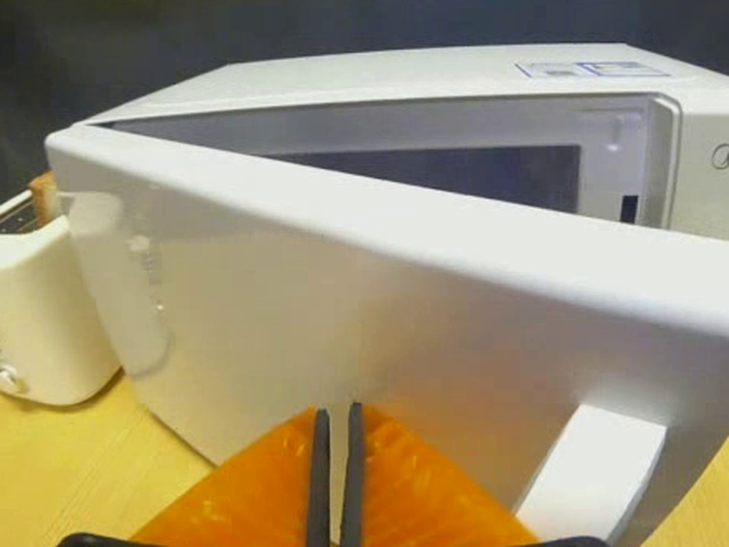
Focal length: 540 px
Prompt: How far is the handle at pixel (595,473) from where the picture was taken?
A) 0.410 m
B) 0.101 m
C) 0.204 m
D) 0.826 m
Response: B

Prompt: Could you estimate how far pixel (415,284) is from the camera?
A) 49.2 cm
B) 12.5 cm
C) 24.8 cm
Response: B

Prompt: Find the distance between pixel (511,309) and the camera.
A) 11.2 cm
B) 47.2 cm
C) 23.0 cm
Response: A

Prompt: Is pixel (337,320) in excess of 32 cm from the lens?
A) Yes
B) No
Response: B

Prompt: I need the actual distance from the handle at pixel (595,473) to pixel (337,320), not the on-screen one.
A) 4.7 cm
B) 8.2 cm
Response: B

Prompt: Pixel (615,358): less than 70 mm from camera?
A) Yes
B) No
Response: B

